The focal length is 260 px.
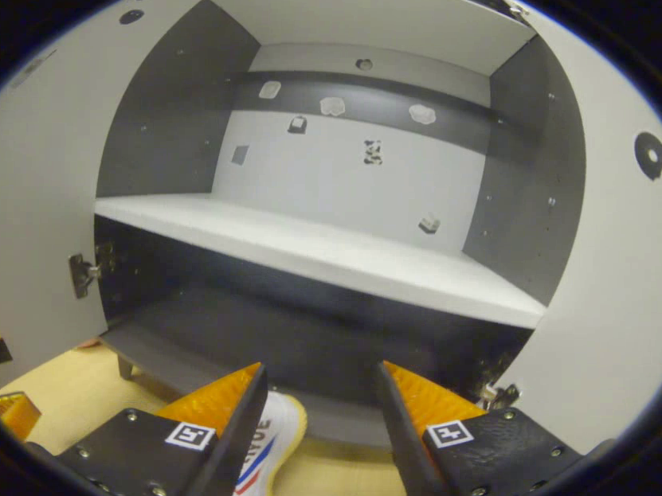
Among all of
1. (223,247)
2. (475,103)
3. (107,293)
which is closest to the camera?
(223,247)

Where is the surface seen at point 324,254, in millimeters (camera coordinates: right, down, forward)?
(-5, 5, 188)

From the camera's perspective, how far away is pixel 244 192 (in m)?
0.471

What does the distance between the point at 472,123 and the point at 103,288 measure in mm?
663

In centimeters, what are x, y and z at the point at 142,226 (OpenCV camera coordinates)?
(-17.7, -2.6, 19.3)

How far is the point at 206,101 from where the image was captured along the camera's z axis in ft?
1.133

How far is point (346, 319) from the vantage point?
438mm

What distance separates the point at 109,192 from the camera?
231mm

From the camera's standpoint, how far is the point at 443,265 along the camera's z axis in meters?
0.259

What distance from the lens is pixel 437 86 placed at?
1.190 ft

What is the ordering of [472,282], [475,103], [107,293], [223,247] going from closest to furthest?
1. [223,247]
2. [472,282]
3. [107,293]
4. [475,103]

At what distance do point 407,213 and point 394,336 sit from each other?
0.246m

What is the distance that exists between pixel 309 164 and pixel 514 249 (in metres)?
0.364

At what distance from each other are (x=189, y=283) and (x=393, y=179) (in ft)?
1.457

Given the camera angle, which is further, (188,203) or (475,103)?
(475,103)

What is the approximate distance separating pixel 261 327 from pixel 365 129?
1.376 ft

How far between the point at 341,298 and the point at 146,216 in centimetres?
33.7

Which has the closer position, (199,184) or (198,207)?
(198,207)

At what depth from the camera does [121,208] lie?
0.202m

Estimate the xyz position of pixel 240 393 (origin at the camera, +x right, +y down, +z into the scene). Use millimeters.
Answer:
(-42, 78, 97)

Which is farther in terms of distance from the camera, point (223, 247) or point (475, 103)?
point (475, 103)

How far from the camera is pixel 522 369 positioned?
0.456 ft

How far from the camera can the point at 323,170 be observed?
0.441 m
